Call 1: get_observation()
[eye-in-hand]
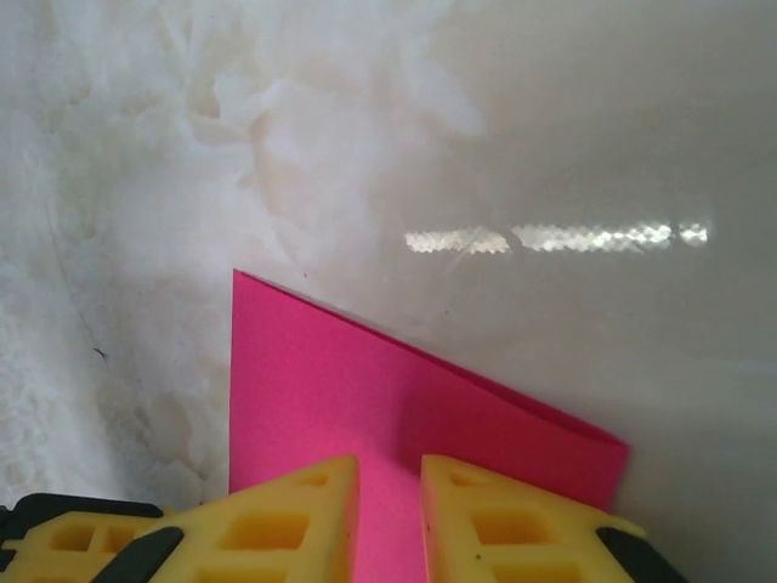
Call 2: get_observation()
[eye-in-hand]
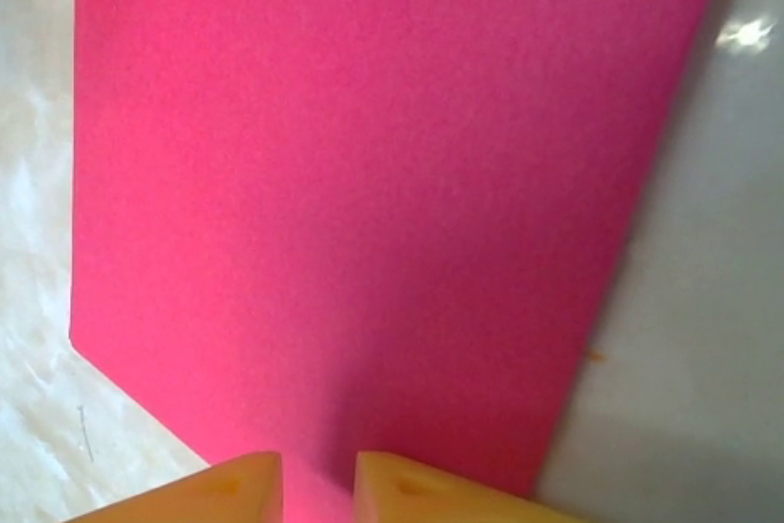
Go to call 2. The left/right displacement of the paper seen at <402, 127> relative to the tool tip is 9 mm right.
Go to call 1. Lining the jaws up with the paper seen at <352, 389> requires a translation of 8 mm left and 10 mm up.
